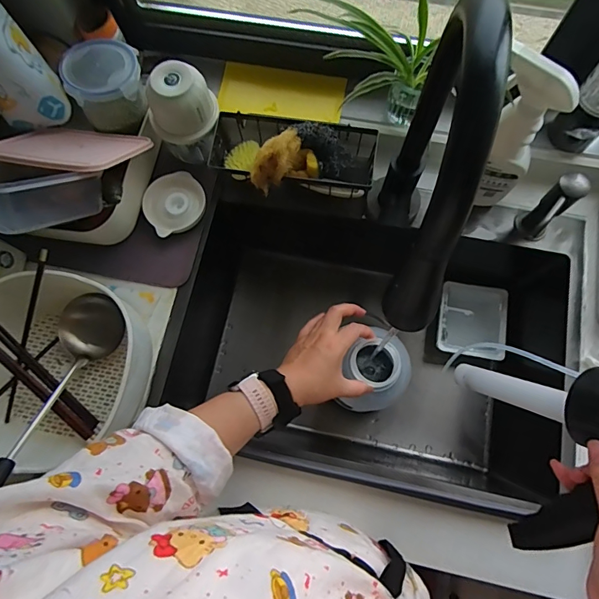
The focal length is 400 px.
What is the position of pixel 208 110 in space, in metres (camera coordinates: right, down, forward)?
(-0.129, -0.268, 0.573)

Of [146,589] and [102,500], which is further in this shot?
[102,500]

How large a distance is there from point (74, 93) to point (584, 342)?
0.775m

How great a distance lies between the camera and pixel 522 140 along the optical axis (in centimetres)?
47.8

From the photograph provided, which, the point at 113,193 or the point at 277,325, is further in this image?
the point at 277,325

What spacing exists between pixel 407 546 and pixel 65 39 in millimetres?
868

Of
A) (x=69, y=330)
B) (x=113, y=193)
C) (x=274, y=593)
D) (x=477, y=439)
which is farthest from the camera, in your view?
(x=477, y=439)

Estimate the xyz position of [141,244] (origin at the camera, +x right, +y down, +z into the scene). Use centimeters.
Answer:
(-24.4, -8.5, 62.5)

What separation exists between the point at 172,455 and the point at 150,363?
0.671ft

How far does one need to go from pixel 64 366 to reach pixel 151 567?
41.7 cm

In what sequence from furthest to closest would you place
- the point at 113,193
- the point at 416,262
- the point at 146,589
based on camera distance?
the point at 113,193 → the point at 416,262 → the point at 146,589

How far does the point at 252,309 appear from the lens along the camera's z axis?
0.810m

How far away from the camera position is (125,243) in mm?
626

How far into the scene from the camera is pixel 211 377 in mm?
771

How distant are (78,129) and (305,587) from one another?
665 millimetres

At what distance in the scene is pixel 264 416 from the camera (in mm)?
456

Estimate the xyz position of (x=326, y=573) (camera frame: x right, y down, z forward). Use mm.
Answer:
(20, 200, 294)

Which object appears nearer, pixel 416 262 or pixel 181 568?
pixel 181 568

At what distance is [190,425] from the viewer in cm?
40.8

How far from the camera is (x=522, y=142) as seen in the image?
0.485 metres

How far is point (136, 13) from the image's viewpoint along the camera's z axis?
2.054 ft

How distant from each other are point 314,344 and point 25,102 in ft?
1.674

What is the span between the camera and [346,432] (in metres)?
0.729
